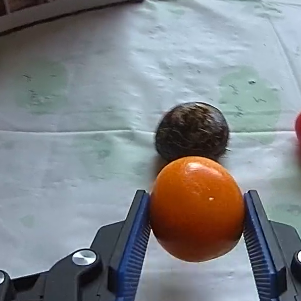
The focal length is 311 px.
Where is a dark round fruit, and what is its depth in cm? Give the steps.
Location: (192, 131)
Edge pixels: (154, 134), (229, 129)
Apparent span = sqrt((229 - 154)^2 + (134 - 129)^2) = 75 px
Real span ≈ 4.1 cm
Depth = focal length * real span / apparent span = 311 * 4.1 / 75 = 17.0 cm
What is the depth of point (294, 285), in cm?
6.9
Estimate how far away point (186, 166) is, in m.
0.113
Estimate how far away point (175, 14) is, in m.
0.292
